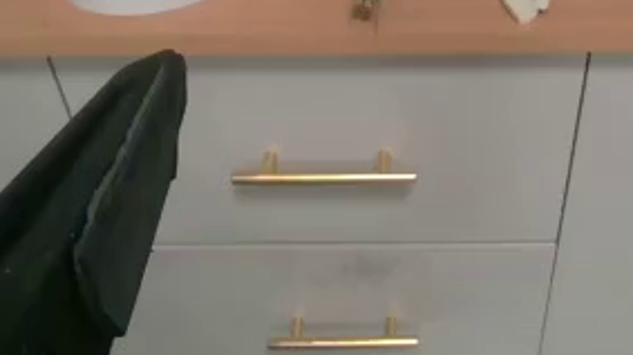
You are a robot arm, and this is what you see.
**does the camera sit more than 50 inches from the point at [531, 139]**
no

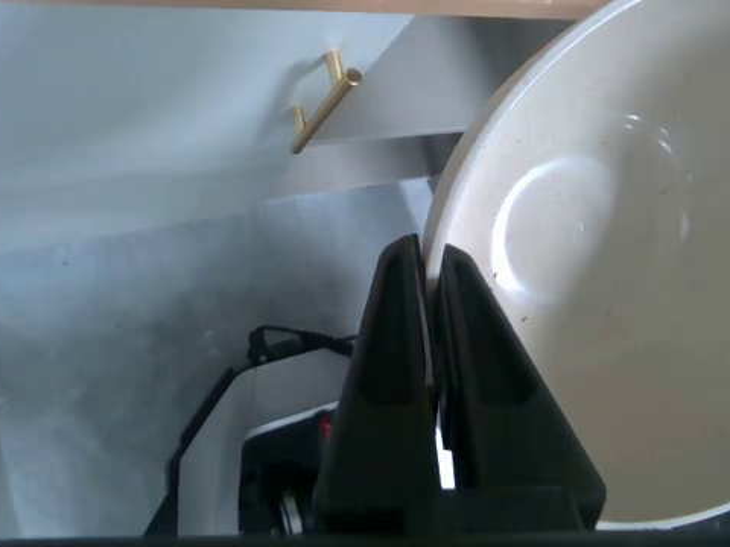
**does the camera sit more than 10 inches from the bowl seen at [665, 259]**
no

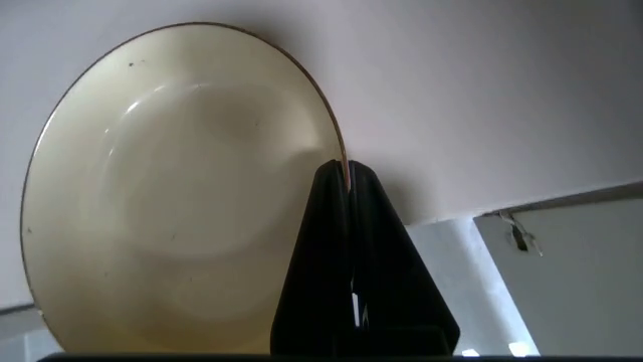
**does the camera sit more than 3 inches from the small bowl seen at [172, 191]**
yes

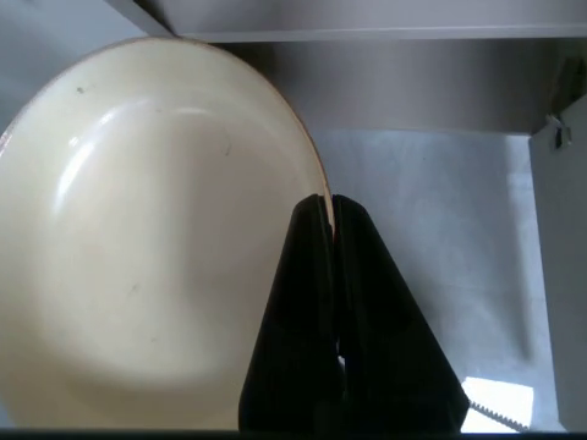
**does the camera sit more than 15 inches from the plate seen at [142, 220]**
no

